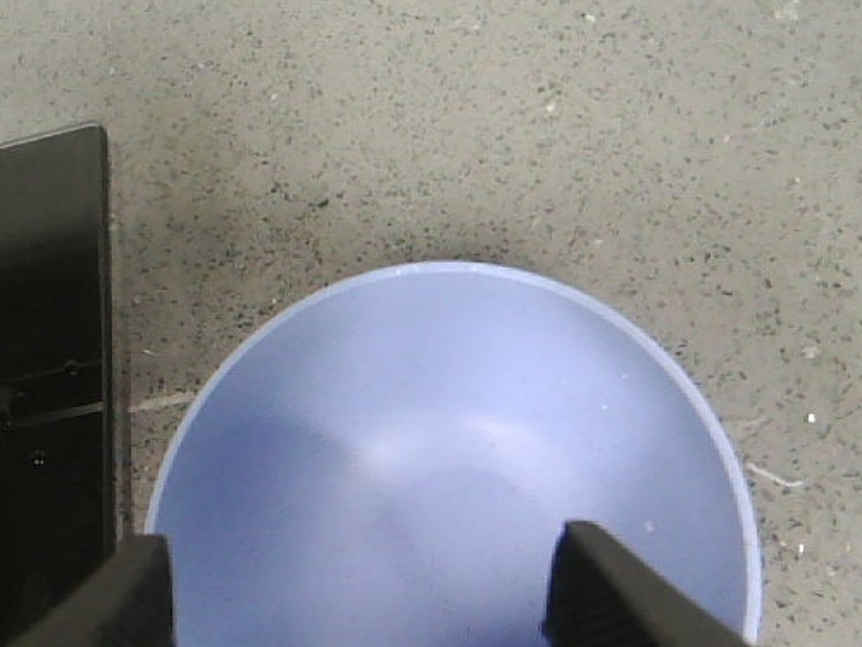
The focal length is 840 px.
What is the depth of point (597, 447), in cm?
25.0
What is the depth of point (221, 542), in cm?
24.7
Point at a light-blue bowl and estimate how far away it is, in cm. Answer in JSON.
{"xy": [378, 471], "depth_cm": 28.1}
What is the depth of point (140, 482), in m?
0.310
